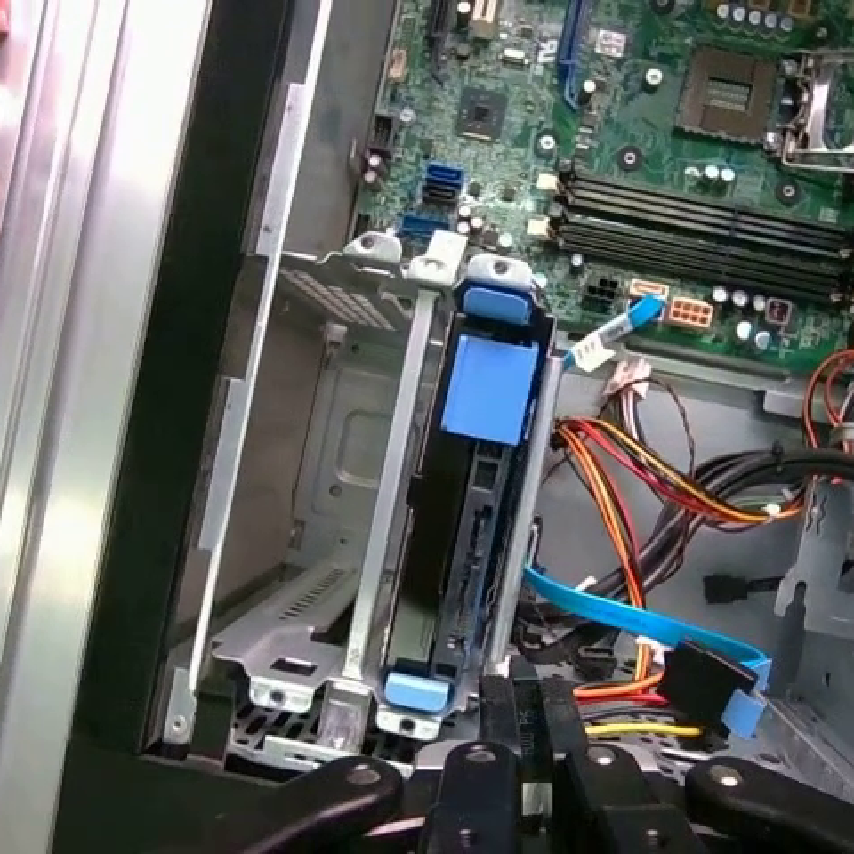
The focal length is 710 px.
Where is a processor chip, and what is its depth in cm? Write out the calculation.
Pixel: (728, 89)
Edges: (685, 86), (772, 104)
Apparent size = √((772 − 685)² + (104 − 86)²) = 89 px
Physical size ≈ 4.1 cm
Depth = focal length × physical size ÷ apparent size = 710 × 4.1 ÷ 89 = 32.7 cm
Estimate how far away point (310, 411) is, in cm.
33.7
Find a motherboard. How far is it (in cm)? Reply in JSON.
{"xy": [602, 141], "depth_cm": 32.7}
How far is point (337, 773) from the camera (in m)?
0.10
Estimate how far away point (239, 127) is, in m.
0.17
